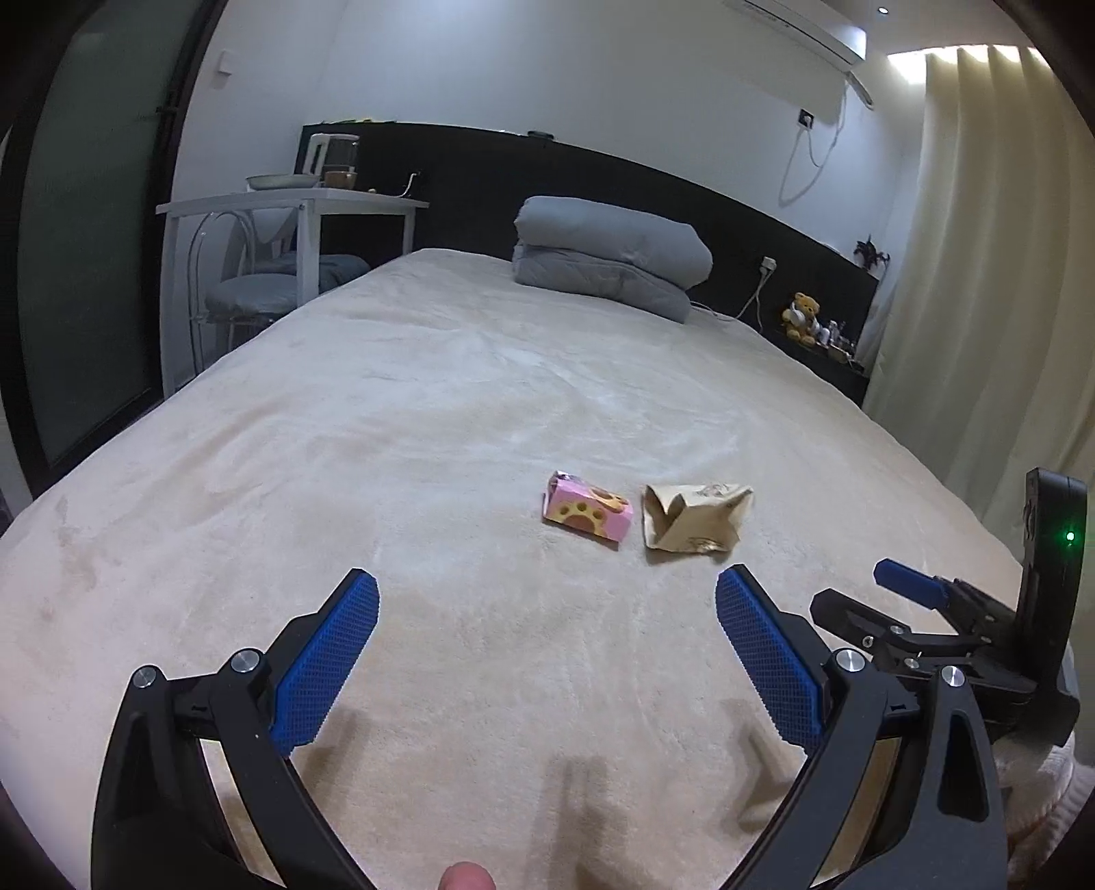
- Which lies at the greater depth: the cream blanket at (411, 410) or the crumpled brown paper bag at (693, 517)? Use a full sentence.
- In this photo, of the cream blanket at (411, 410) and the crumpled brown paper bag at (693, 517), the more distant one is the cream blanket.
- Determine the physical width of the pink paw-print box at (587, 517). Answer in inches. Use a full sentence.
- The estimated width of the pink paw-print box at (587, 517) is 1.3 inches.
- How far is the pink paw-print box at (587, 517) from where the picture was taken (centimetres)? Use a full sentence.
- The estimated depth of the pink paw-print box at (587, 517) from the camera is 29.2 centimetres.
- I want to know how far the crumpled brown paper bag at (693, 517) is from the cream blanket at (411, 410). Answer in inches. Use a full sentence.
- The real-world distance between the crumpled brown paper bag at (693, 517) and the cream blanket at (411, 410) is approximately 10.8 inches.
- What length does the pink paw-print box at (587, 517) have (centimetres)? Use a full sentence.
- The object referred to as the pink paw-print box at (587, 517) is roughly 6.5 centimetres long.
